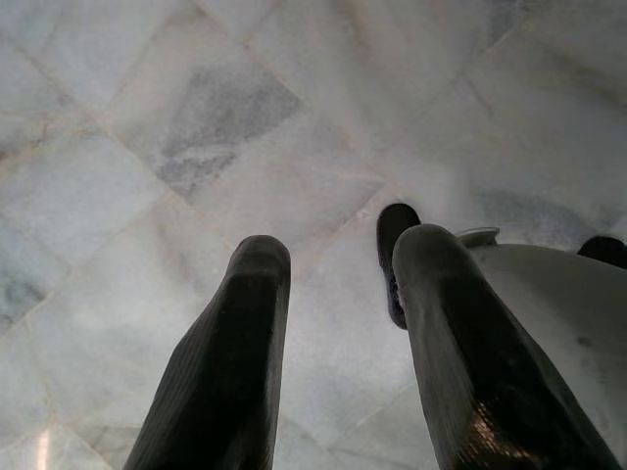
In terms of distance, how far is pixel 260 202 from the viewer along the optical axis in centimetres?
63.0

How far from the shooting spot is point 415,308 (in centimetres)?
8.5

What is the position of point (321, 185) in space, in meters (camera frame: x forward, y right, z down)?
(0.617, 0.007, -0.076)

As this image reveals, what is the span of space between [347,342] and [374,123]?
1.124ft

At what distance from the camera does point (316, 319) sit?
0.635m

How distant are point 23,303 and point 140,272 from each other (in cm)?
22.9

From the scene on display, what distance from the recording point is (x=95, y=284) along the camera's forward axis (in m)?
0.674

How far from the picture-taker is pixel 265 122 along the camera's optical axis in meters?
0.618

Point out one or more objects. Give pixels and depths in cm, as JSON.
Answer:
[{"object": "tiled floor", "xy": [195, 147], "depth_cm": 63.4}]

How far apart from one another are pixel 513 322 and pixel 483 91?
60.1 cm

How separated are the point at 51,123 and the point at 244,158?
1.100 ft

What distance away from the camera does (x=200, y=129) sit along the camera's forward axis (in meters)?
0.630

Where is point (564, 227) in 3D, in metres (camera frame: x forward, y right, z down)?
(0.588, 0.368, -0.011)

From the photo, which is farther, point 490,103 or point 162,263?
point 162,263

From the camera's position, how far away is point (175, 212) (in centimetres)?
64.7

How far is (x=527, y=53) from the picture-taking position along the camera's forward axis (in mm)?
572

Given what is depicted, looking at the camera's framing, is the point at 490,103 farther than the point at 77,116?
No

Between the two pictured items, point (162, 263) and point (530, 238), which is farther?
point (162, 263)
